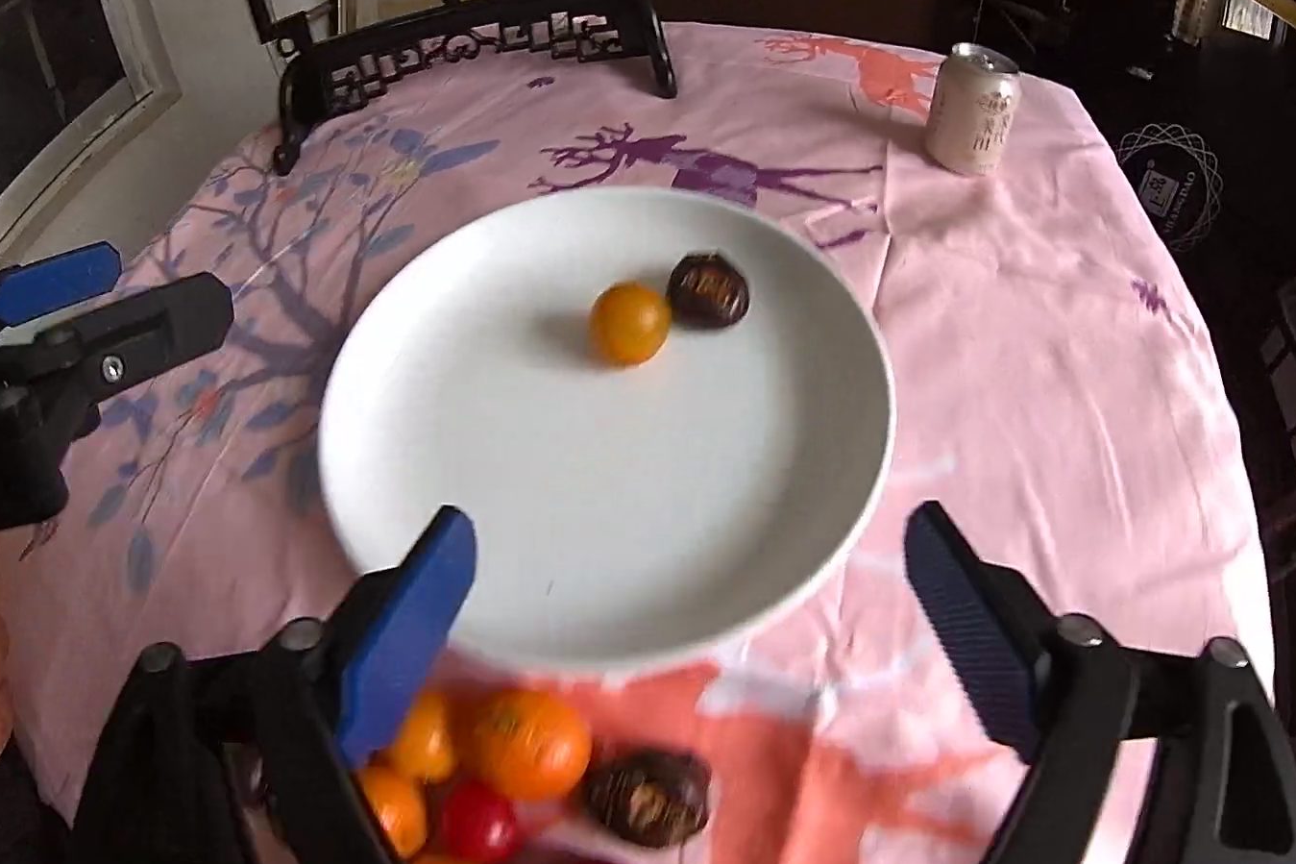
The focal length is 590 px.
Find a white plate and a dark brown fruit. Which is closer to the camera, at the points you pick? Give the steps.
White plate: at (605, 549), depth ~ 22.5 cm
Dark brown fruit: at (707, 291), depth ~ 28.4 cm
Depths: 22.5 < 28.4
Closer to the camera: white plate
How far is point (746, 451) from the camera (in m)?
0.252
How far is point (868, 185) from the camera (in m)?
0.380
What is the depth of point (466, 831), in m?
0.137
